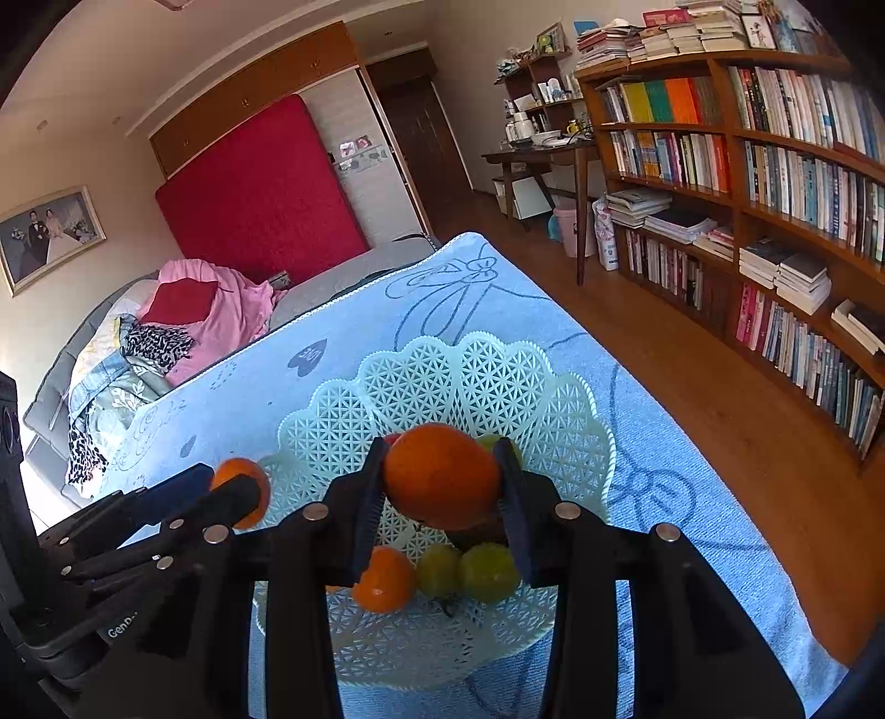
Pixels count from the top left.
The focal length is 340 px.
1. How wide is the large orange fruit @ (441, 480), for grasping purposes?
1.4 in.
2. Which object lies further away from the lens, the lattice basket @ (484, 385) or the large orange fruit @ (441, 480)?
The lattice basket.
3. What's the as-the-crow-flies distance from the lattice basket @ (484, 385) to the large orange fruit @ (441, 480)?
5.6 in.
